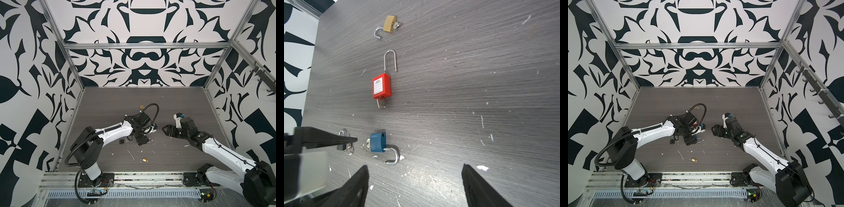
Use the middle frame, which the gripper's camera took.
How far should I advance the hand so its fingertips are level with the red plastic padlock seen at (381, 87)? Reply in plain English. I'd say 17.8 centimetres.
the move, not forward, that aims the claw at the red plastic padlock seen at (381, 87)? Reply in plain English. It needs 7.2 centimetres to the left and 0.5 centimetres up.
